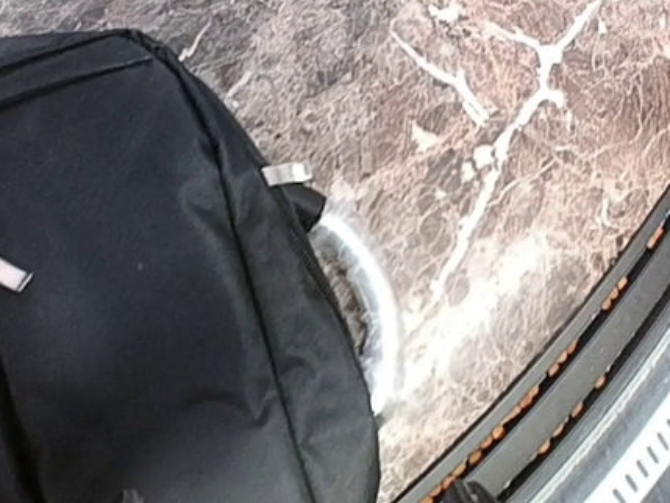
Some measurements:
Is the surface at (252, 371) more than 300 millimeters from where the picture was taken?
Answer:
No
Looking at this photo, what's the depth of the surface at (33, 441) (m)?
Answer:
Roughly 0.173 meters
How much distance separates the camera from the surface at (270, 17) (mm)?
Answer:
Roughly 260 millimeters
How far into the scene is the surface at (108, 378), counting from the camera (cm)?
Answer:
Roughly 18.3 centimeters
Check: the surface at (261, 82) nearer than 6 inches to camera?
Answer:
No
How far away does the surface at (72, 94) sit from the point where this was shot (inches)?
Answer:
Roughly 7.3 inches
